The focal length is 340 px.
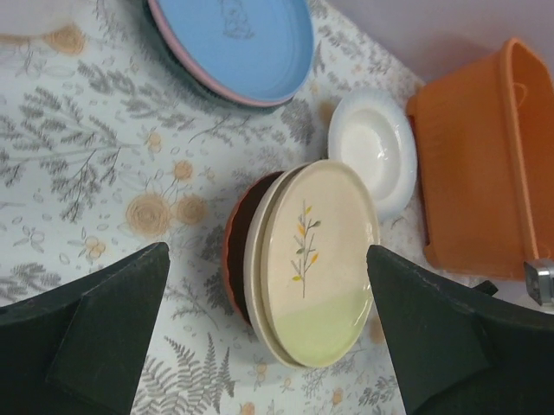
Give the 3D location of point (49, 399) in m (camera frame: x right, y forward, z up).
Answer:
(-0.048, 0.073, -0.041)

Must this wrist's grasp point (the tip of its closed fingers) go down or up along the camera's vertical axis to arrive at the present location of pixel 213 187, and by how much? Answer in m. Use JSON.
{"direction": "up", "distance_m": 0.042}

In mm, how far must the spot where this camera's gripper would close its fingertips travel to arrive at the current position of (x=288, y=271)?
161

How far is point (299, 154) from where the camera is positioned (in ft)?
1.41

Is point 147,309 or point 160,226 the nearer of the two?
point 147,309

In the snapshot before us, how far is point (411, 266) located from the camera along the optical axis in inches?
4.47

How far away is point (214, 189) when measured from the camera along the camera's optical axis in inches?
13.66

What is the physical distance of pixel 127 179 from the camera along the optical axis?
295mm

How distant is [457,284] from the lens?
0.10 m

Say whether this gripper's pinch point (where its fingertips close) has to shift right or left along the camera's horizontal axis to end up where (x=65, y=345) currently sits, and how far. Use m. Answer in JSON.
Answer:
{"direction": "left", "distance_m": 0.045}

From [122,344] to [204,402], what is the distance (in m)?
0.25

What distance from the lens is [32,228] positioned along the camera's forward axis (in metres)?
0.25

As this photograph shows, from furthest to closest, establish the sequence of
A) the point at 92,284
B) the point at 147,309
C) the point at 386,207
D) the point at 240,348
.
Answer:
1. the point at 386,207
2. the point at 240,348
3. the point at 147,309
4. the point at 92,284

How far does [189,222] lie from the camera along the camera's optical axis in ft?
1.07

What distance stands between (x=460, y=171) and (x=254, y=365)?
422 millimetres

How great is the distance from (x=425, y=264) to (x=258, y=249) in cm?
42.9

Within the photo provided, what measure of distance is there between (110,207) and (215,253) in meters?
0.11

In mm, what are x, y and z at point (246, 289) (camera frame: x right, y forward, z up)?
(-20, 279, -64)

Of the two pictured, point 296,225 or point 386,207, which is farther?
point 386,207

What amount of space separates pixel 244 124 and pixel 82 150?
0.557 ft

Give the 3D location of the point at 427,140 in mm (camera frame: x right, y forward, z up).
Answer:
(267, 574, 120)

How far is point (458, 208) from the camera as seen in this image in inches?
20.98

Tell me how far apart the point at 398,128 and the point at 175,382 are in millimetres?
433

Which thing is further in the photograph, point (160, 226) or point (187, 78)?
point (187, 78)

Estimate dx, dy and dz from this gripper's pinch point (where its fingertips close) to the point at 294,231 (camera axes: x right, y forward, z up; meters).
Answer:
(0.024, 0.162, -0.001)

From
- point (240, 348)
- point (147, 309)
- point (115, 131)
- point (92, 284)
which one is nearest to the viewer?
point (92, 284)

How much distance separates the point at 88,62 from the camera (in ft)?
0.93
